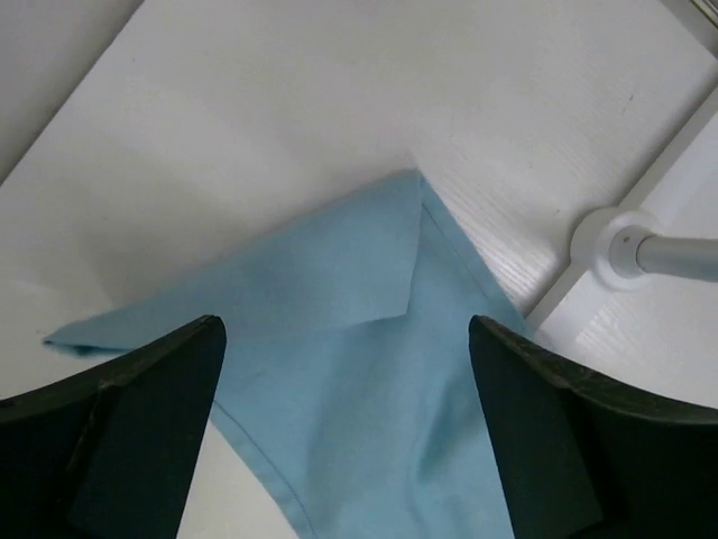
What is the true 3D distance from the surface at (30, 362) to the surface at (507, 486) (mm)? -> 318 mm
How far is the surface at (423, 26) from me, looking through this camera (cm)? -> 29.4 cm
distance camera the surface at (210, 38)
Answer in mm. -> 282 mm
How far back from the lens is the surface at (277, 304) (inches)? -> 11.9 in
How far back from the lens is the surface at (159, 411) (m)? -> 0.101 m
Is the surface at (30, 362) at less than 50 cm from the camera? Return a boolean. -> true
